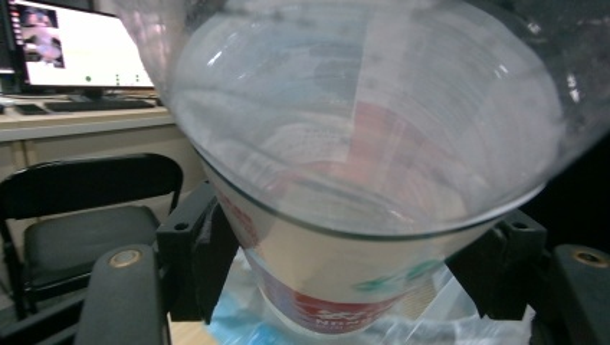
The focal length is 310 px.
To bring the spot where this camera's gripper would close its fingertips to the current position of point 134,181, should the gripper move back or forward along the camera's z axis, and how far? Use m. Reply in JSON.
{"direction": "forward", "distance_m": 0.784}

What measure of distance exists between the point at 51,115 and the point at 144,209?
51.8 cm

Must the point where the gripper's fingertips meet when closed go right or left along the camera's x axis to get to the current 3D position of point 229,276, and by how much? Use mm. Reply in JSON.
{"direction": "left", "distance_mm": 65}

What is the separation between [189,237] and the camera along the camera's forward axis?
0.228 ft

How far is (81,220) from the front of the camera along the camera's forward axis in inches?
43.60

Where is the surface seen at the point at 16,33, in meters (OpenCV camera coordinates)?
(-1.190, -0.573, 1.285)

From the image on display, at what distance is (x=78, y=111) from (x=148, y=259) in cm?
160.5

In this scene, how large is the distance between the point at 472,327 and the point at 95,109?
1.635 m

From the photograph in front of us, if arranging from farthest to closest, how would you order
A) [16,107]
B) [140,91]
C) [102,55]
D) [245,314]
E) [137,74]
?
[140,91] → [137,74] → [102,55] → [16,107] → [245,314]

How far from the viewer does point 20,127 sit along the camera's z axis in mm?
1106

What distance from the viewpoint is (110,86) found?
1.590 metres

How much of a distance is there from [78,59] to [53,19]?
174 mm

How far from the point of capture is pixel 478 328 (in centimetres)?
17.3

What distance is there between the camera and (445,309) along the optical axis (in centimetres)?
29.1

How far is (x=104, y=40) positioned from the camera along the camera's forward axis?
58.80 inches

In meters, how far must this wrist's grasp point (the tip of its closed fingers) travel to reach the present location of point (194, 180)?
1.853

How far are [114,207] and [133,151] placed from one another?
1.163 ft

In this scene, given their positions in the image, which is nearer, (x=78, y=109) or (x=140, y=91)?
(x=78, y=109)

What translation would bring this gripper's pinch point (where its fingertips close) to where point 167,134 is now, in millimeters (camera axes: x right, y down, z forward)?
(-719, -202, 1504)

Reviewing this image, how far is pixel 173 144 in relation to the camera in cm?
166.5

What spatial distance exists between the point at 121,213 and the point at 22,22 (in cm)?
91.8

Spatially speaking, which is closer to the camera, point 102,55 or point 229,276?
point 229,276

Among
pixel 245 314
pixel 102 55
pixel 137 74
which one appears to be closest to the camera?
pixel 245 314

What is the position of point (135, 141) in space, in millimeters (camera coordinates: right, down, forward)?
(-805, -145, 1487)

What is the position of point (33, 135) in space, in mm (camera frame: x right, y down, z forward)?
(-1000, -134, 1144)

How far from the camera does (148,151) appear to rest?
5.105 feet

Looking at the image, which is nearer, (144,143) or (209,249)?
(209,249)
